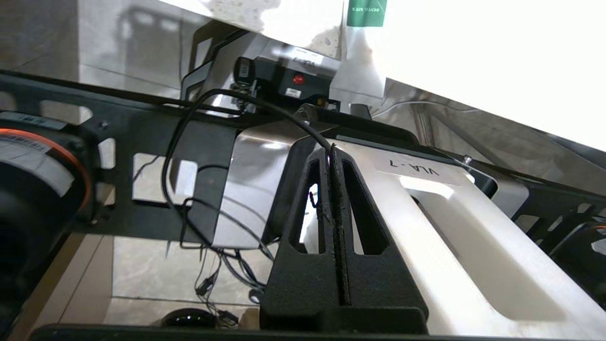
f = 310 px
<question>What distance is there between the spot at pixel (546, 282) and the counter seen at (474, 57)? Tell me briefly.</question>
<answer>My estimate is 0.178 m.</answer>
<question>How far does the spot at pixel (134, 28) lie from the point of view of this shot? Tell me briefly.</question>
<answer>It's 0.947 m away.</answer>
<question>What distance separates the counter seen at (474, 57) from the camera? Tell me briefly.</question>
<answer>About 0.249 m.</answer>
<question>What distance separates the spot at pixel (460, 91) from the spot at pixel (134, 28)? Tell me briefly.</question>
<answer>Somewhere around 1.019 m.</answer>
